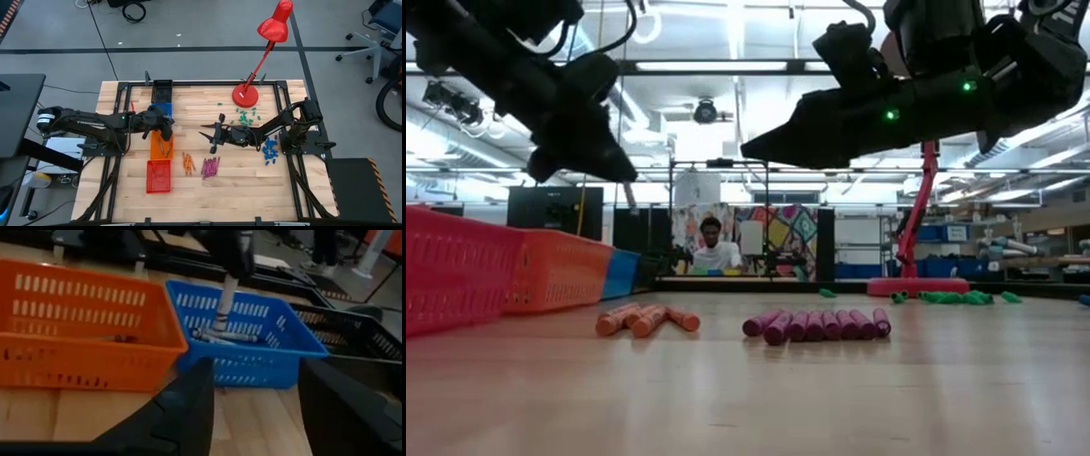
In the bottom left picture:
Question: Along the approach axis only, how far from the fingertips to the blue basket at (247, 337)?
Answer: 28.8 cm

